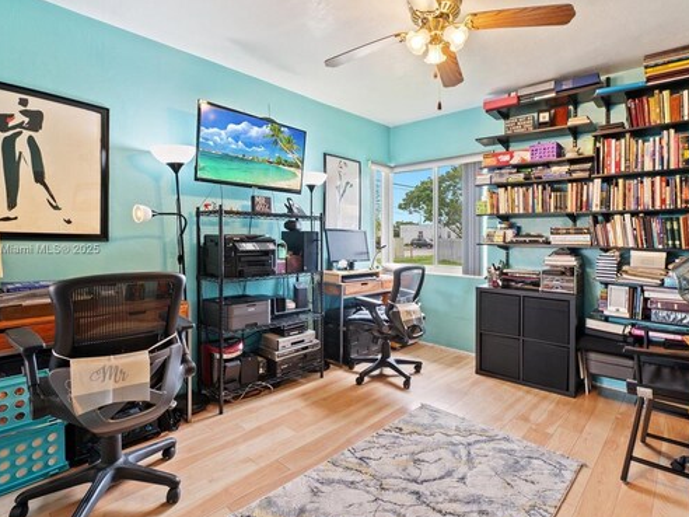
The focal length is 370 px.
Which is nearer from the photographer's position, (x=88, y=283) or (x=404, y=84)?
(x=88, y=283)

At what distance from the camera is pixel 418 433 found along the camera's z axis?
2340mm

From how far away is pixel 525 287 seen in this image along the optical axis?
10.3 feet

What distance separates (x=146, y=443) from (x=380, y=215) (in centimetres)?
330

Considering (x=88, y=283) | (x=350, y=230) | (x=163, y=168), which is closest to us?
(x=88, y=283)

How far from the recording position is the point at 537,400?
2.79 m

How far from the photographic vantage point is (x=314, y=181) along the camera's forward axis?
3440 mm

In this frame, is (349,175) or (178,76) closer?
(178,76)

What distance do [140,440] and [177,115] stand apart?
2.24 m

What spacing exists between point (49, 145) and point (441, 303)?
3660 millimetres

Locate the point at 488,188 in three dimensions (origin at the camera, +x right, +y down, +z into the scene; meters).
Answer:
(1.44, -0.70, 3.53)

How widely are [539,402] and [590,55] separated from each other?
2.65m

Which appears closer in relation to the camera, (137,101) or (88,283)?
(88,283)

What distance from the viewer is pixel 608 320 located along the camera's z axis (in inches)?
112

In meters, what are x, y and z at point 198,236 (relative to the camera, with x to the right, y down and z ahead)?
(-1.09, -0.17, 2.84)

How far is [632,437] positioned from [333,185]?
10.4 feet

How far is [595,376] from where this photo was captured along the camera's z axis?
295 centimetres

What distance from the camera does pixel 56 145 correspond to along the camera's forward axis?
235 cm

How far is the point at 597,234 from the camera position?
282 cm

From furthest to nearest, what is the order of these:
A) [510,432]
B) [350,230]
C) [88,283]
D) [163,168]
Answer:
[350,230] > [163,168] > [510,432] > [88,283]

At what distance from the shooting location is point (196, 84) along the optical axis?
2.90 m

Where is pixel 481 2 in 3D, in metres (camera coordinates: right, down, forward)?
(0.79, -1.47, 2.01)

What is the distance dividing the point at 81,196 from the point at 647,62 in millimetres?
3990
